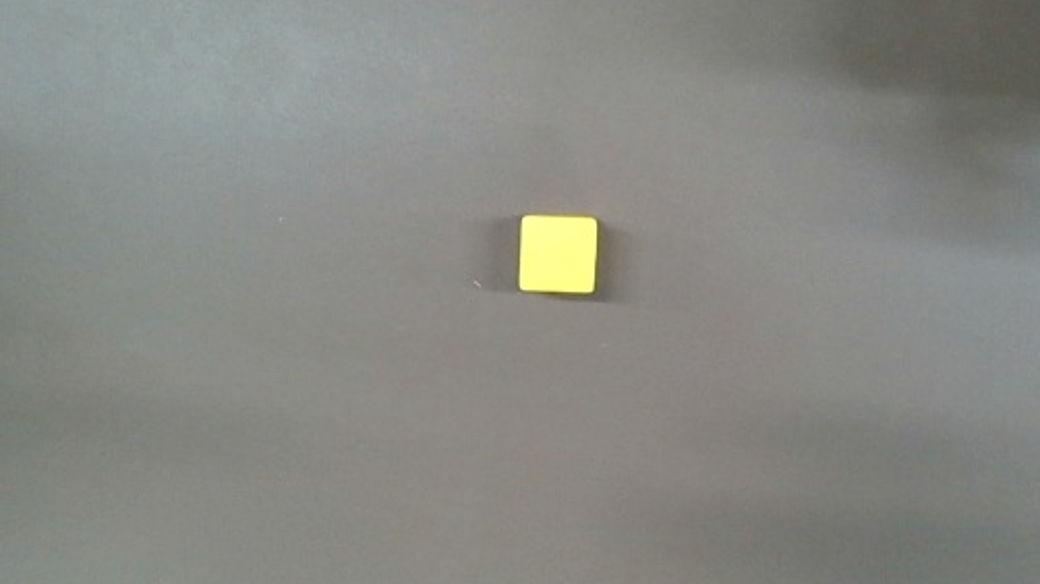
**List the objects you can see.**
One yellow block

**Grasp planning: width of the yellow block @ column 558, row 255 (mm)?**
50 millimetres

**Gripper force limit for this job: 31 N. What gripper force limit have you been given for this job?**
My gripper force limit for this job is 31 N.

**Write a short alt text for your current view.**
A yellow square block sits alone on a grey surface.

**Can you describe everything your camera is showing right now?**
I see a single yellow square block with rounded corners resting on a plain grey surface. There are soft shadows around it and a few tiny specks on the surface, with a darker patch toward the upper right.

